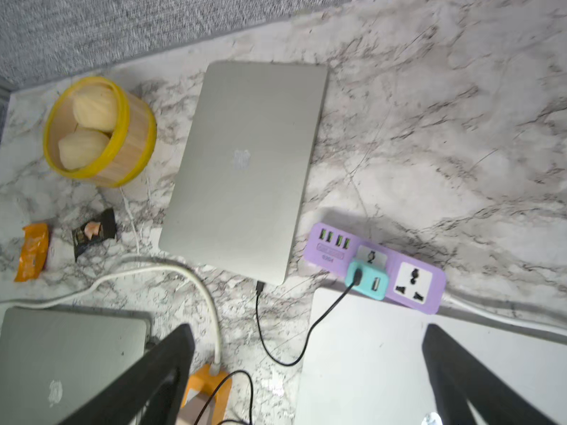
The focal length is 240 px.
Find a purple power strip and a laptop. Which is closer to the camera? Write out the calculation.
Purple power strip: pixel (333, 247), depth ~ 29.3 cm
Laptop: pixel (240, 180), depth ~ 36.0 cm
Comparison: 29.3 < 36.0
Closer: purple power strip
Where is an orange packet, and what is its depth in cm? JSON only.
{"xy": [35, 247], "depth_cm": 41.7}
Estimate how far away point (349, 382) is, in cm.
27.6
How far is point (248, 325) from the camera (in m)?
0.33
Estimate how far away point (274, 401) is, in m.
0.30
